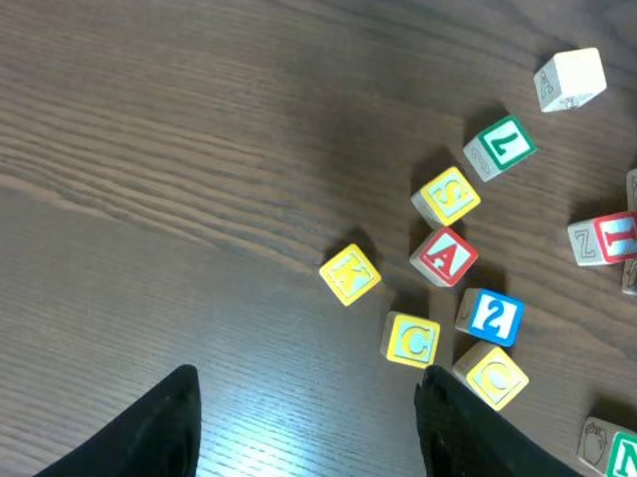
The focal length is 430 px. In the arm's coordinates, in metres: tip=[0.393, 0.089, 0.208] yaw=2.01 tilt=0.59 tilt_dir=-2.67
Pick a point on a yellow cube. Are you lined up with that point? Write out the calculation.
Yellow cube: at (349, 275)
Spot straight below the gripper: (307, 326)
Error right in the image ≈ 0.027 m
Error up in the image ≈ 0.036 m
Image right, in the arm's axes = (cos(yaw), sin(yaw)) = (cos(2.01), sin(2.01)) = (-0.425, 0.905)
Image up, in the arm's axes = (-sin(yaw), cos(yaw)) = (-0.905, -0.425)
Move = error right × image right + error up × image up = 0.027 × (-0.425, 0.905) + 0.036 × (-0.905, -0.425) = (-0.044, 0.009) m
New position = tip + move = (0.393, 0.089) + (-0.044, 0.009) = (0.349, 0.098) m
Length of the move = √((-0.044)² + 0.009²) = 0.045 m
Lined up (within 0.02 m)? 0.045 ≥ 0.02, so no
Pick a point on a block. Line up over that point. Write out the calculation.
Block: at (569, 77)
Spot straight below the gripper: (307, 326)
Error right in the image ≈ 0.175 m
Error up in the image ≈ 0.170 m
Image right, in the arm's axes = (cos(yaw), sin(yaw)) = (cos(2.01), sin(2.01)) = (-0.425, 0.905)
Image up, in the arm's axes = (-sin(yaw), cos(yaw)) = (-0.905, -0.425)
Move = error right × image right + error up × image up = 0.175 × (-0.425, 0.905) + 0.170 × (-0.905, -0.425) = (-0.228, 0.086) m
New position = tip + move = (0.393, 0.089) + (-0.228, 0.086) = (0.165, 0.175) m
Length of the move = √((-0.228)² + 0.086²) = 0.244 m
Already lined up (within 0.02 m)? 0.244 ≥ 0.02, so no
